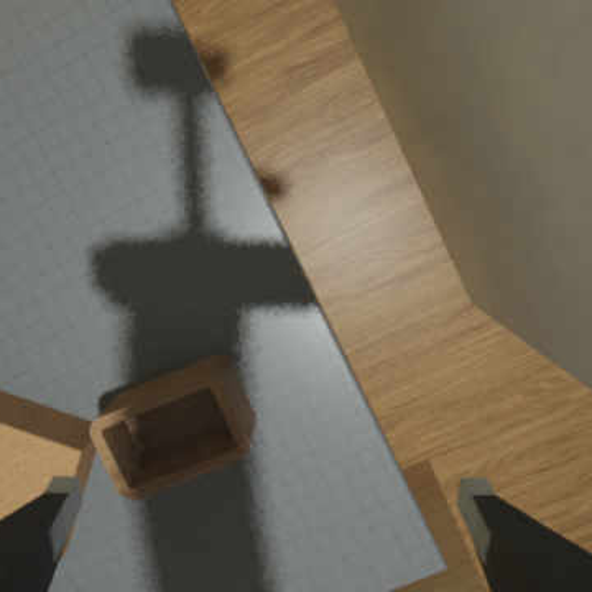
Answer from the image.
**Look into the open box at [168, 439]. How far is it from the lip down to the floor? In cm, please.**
4.3 cm

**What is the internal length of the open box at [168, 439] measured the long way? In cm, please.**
8.7 cm

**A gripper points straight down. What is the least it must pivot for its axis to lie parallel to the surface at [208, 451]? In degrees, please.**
1°

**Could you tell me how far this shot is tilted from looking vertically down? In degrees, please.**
10°

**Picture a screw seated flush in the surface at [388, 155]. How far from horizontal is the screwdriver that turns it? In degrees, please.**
90°

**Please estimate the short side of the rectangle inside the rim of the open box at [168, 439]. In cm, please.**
4.9 cm

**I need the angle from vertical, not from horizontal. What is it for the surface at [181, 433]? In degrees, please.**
90°

